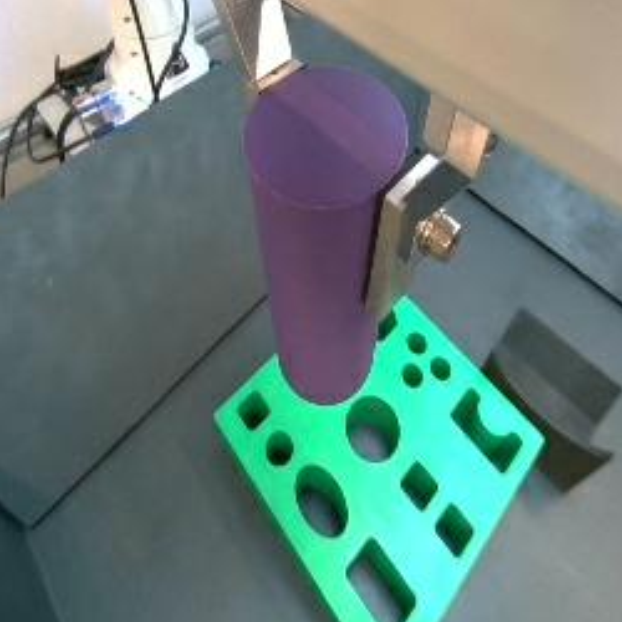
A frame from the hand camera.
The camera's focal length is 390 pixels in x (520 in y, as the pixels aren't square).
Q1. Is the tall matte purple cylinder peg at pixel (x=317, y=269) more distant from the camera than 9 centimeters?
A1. Yes

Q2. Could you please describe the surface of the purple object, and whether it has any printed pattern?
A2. Its surface is smooth and plain purple, with no printed pattern visible.

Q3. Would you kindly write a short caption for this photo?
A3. A robot gripper holds an object over a board with cut-out shapes.

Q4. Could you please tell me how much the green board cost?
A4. The photo can't show what the green board cost, so I can't tell.

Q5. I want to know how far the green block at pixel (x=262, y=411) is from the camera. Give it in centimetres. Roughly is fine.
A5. About 41 centimeters

